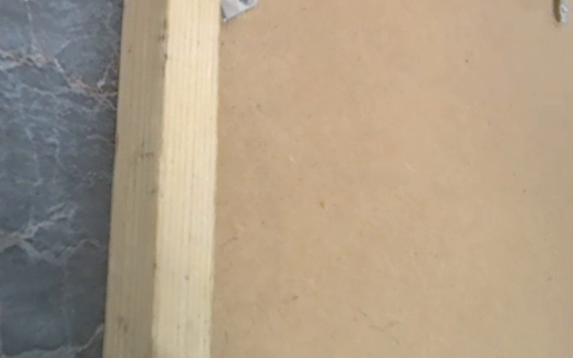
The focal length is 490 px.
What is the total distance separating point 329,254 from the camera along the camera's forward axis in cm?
13.2

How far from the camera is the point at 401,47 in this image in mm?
167

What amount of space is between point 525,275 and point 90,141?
0.537ft

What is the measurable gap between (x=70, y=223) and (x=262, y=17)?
0.068 metres

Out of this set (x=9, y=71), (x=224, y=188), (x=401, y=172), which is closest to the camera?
(x=9, y=71)

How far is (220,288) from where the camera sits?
0.360 feet

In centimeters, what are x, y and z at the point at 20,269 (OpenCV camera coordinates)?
(-5.1, 1.7, 8.7)

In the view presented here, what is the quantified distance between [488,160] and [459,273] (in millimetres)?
44

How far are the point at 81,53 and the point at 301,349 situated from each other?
0.082 metres

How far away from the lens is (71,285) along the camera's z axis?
0.095 meters

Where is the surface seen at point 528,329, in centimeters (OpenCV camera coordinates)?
(7.8, 4.7, 19.8)

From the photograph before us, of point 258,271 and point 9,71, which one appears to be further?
point 258,271

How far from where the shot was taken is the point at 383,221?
0.149 m

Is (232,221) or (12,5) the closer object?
(12,5)

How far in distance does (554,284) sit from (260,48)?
15.2cm

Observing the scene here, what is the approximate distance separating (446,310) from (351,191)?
0.049 m

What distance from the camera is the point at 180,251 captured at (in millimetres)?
90

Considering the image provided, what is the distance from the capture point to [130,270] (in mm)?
92

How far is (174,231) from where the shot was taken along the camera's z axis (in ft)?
0.295

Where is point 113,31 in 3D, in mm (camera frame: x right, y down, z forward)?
(-40, -32, 106)

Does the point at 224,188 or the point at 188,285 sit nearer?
the point at 188,285

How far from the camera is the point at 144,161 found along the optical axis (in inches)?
3.67

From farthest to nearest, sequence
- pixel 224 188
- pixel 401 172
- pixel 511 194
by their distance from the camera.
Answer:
pixel 511 194
pixel 401 172
pixel 224 188
